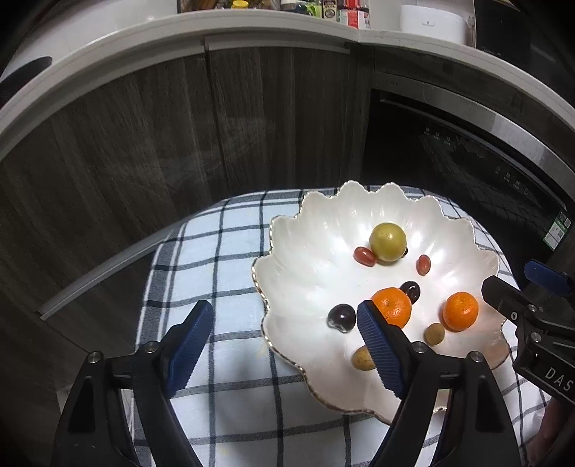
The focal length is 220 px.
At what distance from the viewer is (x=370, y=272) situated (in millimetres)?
253

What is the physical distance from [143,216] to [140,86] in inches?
9.45

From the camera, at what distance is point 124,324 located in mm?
447

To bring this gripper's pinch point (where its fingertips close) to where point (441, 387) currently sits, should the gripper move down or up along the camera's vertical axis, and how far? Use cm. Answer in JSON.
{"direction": "down", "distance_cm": 2.0}

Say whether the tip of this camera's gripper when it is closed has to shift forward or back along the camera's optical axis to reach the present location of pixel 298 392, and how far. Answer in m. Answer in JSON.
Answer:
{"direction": "forward", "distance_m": 0.039}

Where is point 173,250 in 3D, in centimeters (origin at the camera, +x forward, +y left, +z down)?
(28.9, 16.0, 0.7)

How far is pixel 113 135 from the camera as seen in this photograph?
23.5cm

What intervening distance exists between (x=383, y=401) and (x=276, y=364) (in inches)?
4.14

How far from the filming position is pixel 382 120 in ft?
1.517

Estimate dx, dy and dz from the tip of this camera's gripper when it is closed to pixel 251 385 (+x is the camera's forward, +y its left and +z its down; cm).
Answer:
(4.2, 3.1, 9.6)

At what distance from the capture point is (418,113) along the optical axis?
37.2 cm

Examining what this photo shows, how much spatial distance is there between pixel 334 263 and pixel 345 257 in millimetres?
18

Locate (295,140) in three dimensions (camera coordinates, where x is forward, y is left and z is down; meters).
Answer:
(0.468, -0.026, -0.240)

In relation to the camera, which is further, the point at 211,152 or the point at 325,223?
the point at 211,152

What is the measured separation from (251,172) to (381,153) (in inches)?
14.02

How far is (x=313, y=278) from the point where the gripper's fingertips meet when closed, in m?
0.119

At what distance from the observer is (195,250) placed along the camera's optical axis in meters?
0.290

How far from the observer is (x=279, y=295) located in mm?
198

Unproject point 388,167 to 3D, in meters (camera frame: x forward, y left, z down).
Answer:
(0.532, -0.285, -0.211)

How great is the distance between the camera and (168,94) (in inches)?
9.98

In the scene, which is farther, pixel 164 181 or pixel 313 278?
pixel 164 181

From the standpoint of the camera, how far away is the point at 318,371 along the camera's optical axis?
15.1 cm

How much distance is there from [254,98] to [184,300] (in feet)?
1.194

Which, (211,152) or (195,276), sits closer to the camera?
(195,276)

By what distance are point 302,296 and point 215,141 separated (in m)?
0.316

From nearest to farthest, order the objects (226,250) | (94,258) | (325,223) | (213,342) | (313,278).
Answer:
(213,342), (313,278), (325,223), (226,250), (94,258)

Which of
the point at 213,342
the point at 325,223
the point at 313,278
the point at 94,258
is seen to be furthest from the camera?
the point at 94,258
